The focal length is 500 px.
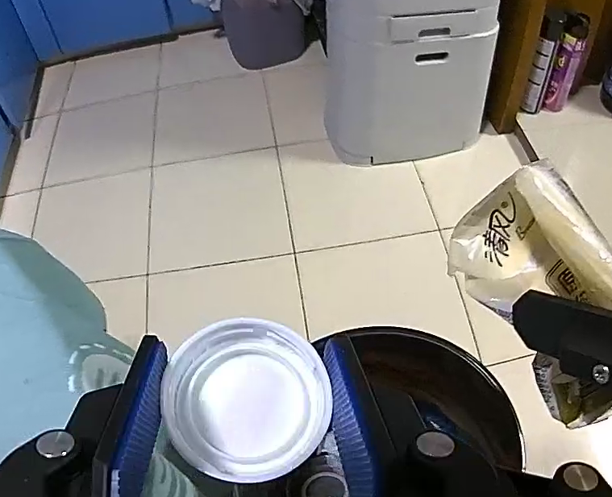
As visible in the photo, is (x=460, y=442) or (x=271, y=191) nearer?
(x=460, y=442)

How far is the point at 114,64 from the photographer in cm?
137.5

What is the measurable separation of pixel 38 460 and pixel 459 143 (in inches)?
44.29

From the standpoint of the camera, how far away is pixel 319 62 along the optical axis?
4.289 feet

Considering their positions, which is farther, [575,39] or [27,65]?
[27,65]

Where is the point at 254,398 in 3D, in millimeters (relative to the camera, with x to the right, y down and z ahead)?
(-12, 36, 116)

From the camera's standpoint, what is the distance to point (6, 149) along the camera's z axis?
1.125 metres

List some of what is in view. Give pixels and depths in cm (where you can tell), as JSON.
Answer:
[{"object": "bag", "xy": [528, 242], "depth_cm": 13.7}, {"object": "black trash bin", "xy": [473, 403], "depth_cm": 39.1}, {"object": "lined waste basket", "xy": [260, 8], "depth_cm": 113.4}, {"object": "clear plastic cup", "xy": [247, 399]}]

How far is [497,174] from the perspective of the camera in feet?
3.474

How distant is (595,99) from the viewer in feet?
3.728

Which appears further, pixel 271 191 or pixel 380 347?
pixel 271 191

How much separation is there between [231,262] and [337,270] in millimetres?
206

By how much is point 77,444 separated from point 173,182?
1.064 m

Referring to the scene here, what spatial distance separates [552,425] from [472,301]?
28.0 centimetres

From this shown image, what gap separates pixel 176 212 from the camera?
1041 mm

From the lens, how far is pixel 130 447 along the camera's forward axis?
79 mm

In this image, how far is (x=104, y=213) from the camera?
1050 millimetres

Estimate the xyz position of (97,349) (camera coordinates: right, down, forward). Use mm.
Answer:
(-121, 61, 269)
